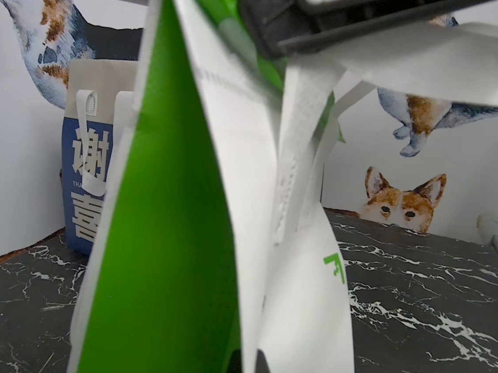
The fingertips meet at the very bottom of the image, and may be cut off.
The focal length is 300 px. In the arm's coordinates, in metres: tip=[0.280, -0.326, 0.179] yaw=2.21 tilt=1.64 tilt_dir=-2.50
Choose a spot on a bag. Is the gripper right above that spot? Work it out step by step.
Bag: at (101, 78)
Going straight down, the gripper lands at: (249, 366)
Gap right in the picture ≈ -0.190 m
Gap up in the picture ≈ 0.328 m
Picture right, in the arm's axes = (cos(yaw), sin(yaw)) = (cos(2.21), sin(2.21)) = (-0.597, 0.803)
Picture up, in the arm's axes = (-sin(yaw), cos(yaw)) = (-0.803, -0.597)
Move = gap right * picture right + gap up * picture up = -0.190 * (-0.597, 0.803) + 0.328 * (-0.803, -0.597) = (-0.150, -0.348) m
Target = tip + move = (0.280, -0.326) + (-0.150, -0.348) = (0.130, -0.674) m
Distance to move = sqrt((-0.150)^2 + (-0.348)^2) = 0.379 m
Lined up (within 0.02 m)? 0.379 >= 0.02, so no
